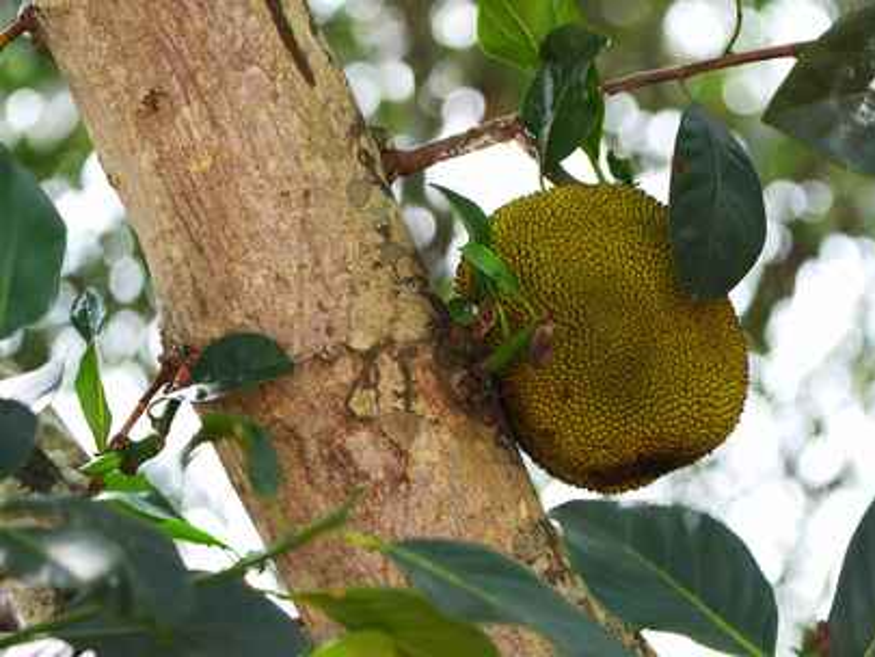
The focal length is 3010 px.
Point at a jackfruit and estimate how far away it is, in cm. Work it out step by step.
Position in the image: (612, 340)
Opposite edges: (558, 186), (662, 474)
Apparent size = √((662 - 558)² + (474 - 186)²) = 306 px
Real size ≈ 23.3 cm
Distance = focal length × real size / apparent size = 3010 × 23.3 / 306 = 229.2 cm
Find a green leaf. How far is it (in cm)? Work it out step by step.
Position in the image: (714, 206)
Opposite edges: (703, 109), (720, 297)
Apparent size = √((720 - 703)² + (297 - 109)²) = 189 px
Real size ≈ 13.9 cm
Distance = focal length × real size / apparent size = 3010 × 13.9 / 189 = 221.4 cm
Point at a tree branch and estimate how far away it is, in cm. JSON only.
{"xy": [621, 85], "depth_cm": 233.2}
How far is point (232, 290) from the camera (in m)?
2.11
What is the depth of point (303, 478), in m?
2.08
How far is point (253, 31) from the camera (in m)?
2.17
